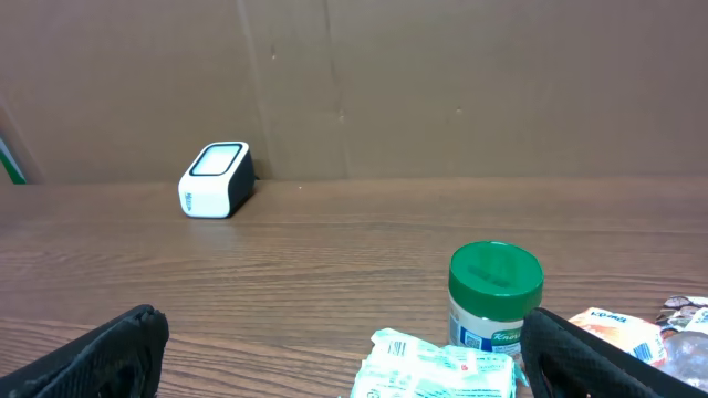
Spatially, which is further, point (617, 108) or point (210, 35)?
point (210, 35)

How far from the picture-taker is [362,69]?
1.863ft

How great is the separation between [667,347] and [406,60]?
0.46 metres

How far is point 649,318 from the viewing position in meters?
0.30

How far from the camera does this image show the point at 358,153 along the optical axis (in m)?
0.63

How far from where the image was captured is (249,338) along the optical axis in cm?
33.6

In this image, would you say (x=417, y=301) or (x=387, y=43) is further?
(x=387, y=43)

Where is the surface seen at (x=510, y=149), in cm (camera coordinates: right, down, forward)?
(25.5, -7.6, 57.2)

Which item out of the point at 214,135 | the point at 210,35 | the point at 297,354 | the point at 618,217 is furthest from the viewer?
the point at 214,135

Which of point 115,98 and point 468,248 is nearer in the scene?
point 468,248

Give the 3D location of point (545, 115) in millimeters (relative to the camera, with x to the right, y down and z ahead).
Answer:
(295, -124, 539)

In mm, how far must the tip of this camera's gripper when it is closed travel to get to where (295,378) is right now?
232

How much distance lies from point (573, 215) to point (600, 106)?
0.585ft

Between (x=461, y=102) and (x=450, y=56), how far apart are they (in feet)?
0.23

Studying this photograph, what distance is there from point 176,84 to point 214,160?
7.38 inches

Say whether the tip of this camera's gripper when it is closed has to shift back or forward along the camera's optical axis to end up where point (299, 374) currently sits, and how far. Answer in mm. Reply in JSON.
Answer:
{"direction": "forward", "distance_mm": 200}

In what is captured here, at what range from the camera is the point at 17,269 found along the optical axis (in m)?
0.49

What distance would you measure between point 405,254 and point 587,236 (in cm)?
21.6

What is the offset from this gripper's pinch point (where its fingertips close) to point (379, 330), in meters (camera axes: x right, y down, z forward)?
(0.027, 0.087, 0.234)

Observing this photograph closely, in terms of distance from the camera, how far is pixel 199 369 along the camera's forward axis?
30.9 centimetres

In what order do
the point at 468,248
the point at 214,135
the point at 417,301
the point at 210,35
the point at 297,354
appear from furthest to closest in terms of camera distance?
1. the point at 214,135
2. the point at 210,35
3. the point at 417,301
4. the point at 297,354
5. the point at 468,248

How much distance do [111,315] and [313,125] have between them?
40.2cm

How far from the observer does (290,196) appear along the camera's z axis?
2.012ft

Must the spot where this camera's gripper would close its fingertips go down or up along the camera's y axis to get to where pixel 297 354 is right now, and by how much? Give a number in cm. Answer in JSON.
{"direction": "down", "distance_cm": 10.3}

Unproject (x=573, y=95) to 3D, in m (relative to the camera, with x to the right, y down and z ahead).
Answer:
(0.324, -0.148, 0.518)

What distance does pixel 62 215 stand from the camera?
653mm

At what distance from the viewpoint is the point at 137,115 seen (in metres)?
0.71
